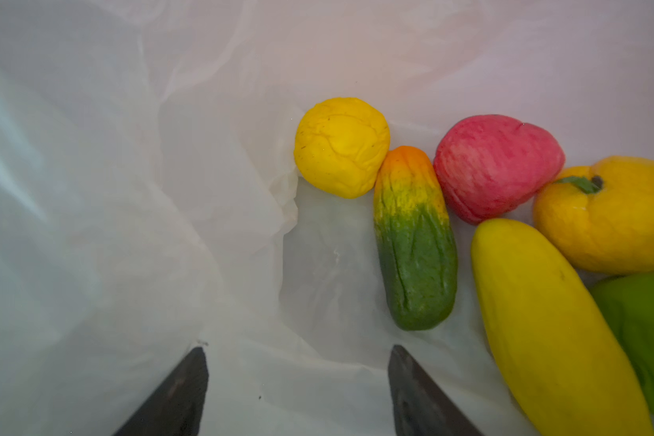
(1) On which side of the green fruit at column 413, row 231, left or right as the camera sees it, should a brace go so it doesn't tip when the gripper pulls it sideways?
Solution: left
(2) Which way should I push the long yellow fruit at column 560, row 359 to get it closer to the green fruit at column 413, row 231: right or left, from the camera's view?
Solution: left
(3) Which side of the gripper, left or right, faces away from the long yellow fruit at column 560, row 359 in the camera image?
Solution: left
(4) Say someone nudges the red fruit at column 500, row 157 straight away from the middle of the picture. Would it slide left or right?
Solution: right
